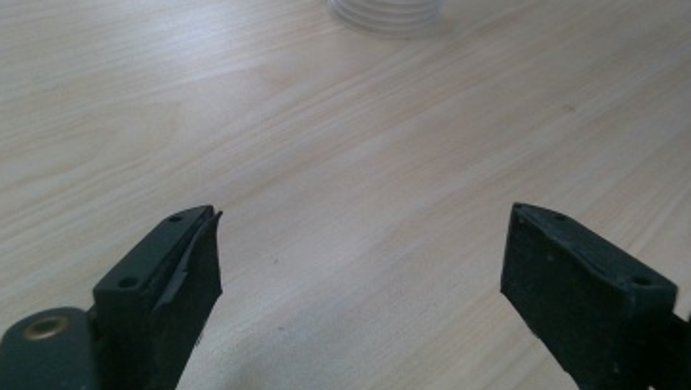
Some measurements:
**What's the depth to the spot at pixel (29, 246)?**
140 millimeters.

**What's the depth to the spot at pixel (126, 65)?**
199 millimeters.

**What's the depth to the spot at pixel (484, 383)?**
136 millimeters.

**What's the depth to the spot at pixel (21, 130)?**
168 millimeters.

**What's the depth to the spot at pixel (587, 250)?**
78 millimeters.

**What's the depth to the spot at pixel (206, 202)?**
160 millimeters.

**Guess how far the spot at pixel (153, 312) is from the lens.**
65 millimeters.

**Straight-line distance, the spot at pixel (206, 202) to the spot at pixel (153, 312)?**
100 millimeters.

